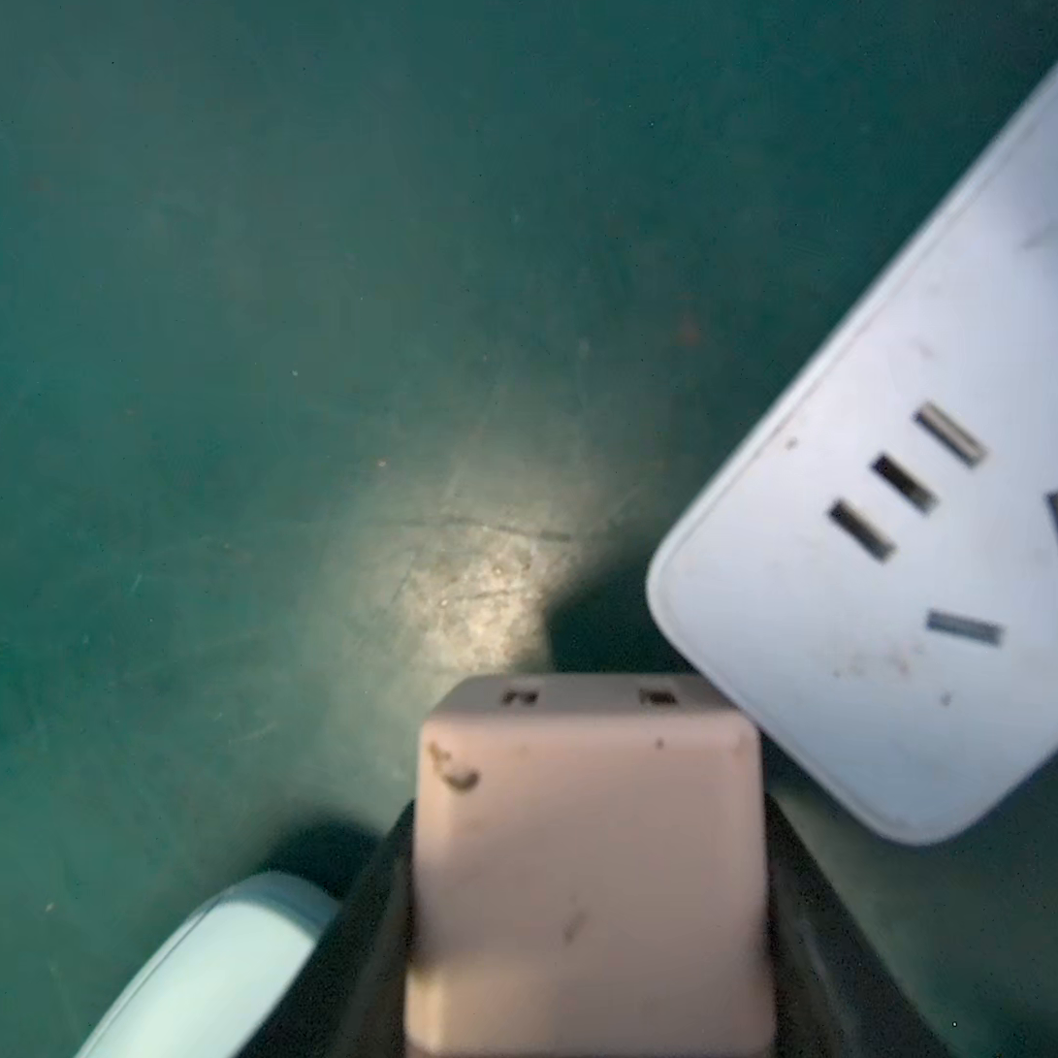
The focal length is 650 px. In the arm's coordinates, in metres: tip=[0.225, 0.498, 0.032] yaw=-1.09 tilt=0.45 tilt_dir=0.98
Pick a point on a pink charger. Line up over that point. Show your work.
Pink charger: at (588, 926)
Where the gripper would land: (579, 853)
Offset right in the image ≈ 0.006 m
Offset up in the image ≈ 0.007 m (as if seen from straight overhead; perspective puts the point's pixel below the landing spot)
Image right, in the arm's axes = (cos(yaw), sin(yaw)) = (cos(-1.09), sin(-1.09)) = (0.462, -0.887)
Image up, in the arm's axes = (-sin(yaw), cos(yaw)) = (0.887, 0.462)
Move = offset right × image right + offset up × image up = 0.006 × (0.462, -0.887) + 0.007 × (0.887, 0.462) = (0.009, -0.002) m
Target = tip + move = (0.225, 0.498) + (0.009, -0.002) = (0.234, 0.496) m
Length of the move = √(0.009² + (-0.002)²) = 0.009 m
Lined up before the move (within 0.02 m)? 0.009 < 0.02, so yes
